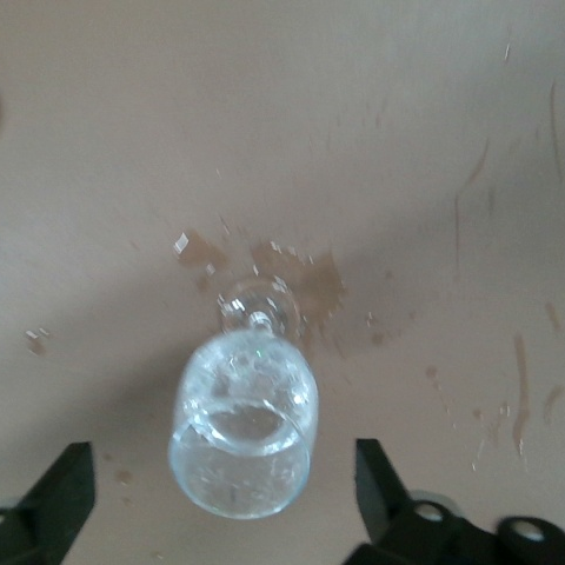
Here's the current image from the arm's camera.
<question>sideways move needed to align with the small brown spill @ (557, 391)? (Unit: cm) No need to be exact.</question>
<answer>Right by 27 centimetres.</answer>
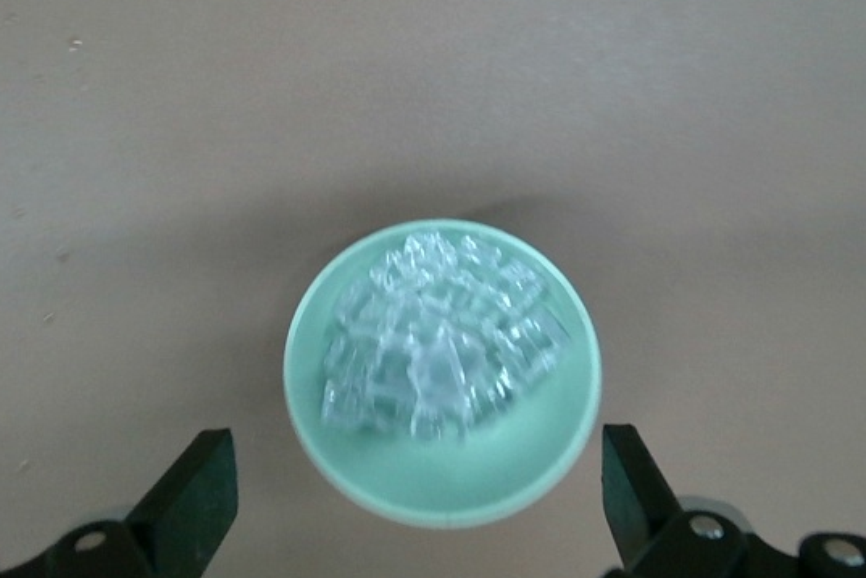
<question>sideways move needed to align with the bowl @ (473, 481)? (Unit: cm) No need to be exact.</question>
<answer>Right by 2 centimetres.</answer>
